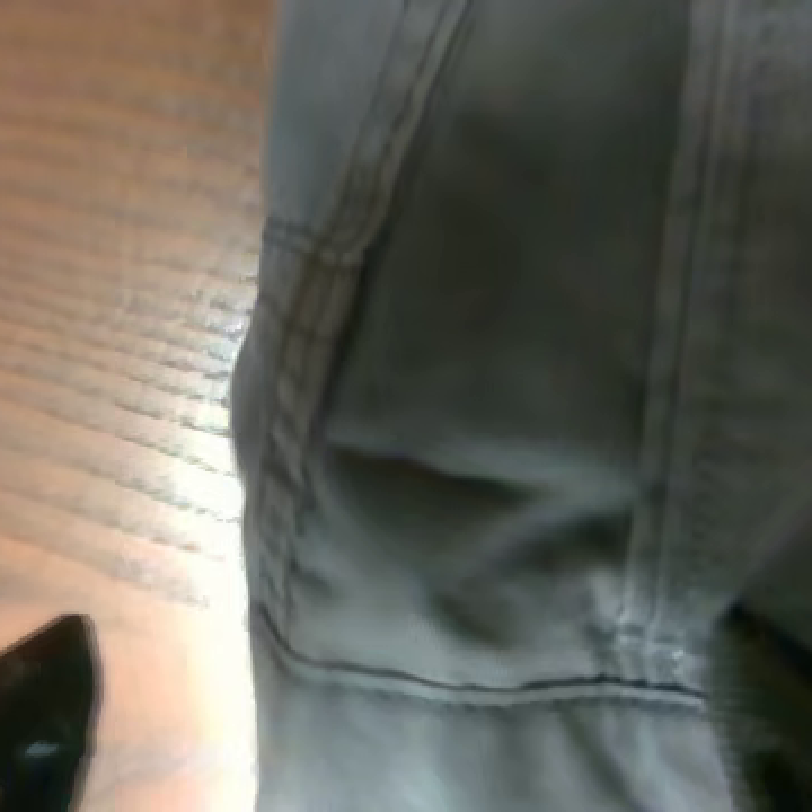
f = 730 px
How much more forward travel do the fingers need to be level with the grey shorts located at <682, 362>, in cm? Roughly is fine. It's 2 centimetres.
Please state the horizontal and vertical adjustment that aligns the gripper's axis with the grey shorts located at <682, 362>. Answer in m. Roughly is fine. It's 0.04 metres right and 0.04 metres up in the gripper's frame.
